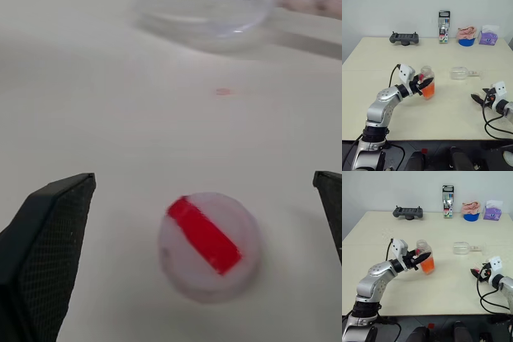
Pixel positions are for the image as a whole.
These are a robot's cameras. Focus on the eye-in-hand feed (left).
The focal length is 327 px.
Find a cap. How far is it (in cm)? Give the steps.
Position in the image: (207, 242)
Edges: (209, 192), (209, 302)
Size in the image = 302 - 192 = 110 px
True size ~ 4.0 cm
Depth = focal length * true size / size in the image = 327 * 4.0 / 110 = 11.9 cm
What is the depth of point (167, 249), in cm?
11.5
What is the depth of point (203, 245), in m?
0.115
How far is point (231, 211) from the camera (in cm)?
12.6
